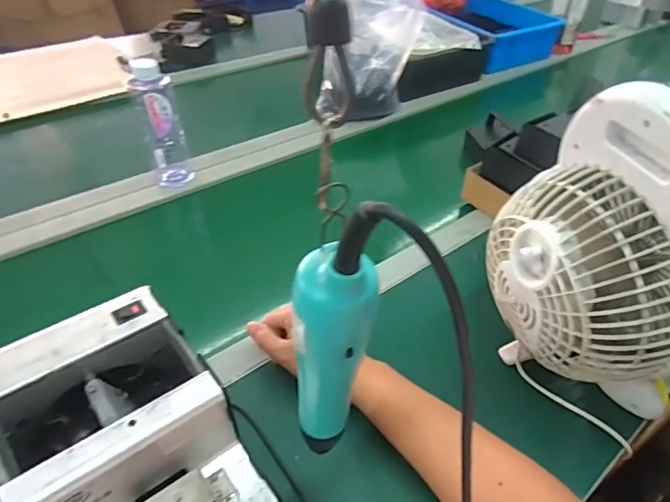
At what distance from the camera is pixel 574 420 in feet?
1.449

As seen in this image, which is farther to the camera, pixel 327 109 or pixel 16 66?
pixel 16 66

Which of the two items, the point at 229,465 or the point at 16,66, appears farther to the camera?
the point at 16,66

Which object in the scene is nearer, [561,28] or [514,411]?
[514,411]

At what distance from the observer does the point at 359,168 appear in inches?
38.84

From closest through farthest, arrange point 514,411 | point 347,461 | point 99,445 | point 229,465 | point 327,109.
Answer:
point 99,445
point 229,465
point 347,461
point 514,411
point 327,109

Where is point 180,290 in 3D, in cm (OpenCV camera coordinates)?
(-27.5, 7.4, 90.0)

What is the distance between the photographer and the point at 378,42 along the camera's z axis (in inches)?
35.11

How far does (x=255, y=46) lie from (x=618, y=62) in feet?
3.988

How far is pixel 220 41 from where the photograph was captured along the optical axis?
1349mm

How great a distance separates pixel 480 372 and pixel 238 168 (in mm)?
519

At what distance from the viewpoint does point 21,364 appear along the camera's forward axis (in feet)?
1.083

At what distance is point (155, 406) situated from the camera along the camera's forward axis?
0.304 meters

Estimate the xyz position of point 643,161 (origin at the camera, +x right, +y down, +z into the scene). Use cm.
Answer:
(24.7, -7.2, 35.7)

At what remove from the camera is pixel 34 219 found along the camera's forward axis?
0.724 meters

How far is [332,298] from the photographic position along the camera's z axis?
7.99 inches

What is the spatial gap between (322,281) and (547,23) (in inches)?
49.09

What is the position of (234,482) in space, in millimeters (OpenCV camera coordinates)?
(-69, 161, 336)

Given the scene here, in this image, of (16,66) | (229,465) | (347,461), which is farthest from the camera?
(16,66)

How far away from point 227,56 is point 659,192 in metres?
1.268

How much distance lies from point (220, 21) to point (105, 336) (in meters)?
1.170

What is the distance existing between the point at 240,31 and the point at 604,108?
1235mm

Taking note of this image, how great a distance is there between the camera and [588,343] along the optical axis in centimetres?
36.6
